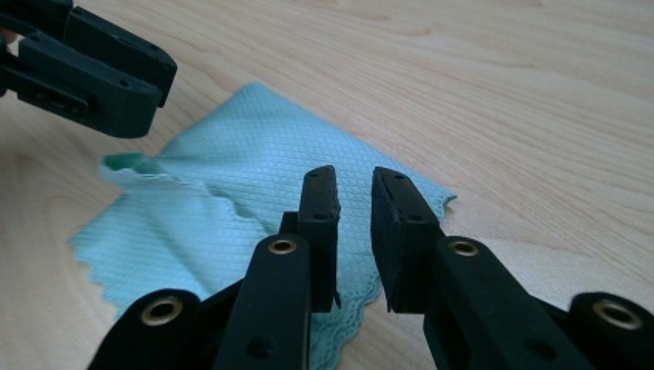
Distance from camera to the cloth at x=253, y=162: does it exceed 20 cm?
No
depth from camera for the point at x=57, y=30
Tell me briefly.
Its depth is about 14 cm.
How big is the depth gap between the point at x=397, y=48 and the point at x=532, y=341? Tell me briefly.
The point at x=397, y=48 is farther by 16 cm.
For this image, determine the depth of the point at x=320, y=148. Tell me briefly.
It's about 16 cm away.
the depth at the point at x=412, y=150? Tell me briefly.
17 cm.
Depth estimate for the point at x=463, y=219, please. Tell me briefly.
I'd say 14 cm.
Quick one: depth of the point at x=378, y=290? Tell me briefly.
It's about 13 cm away.
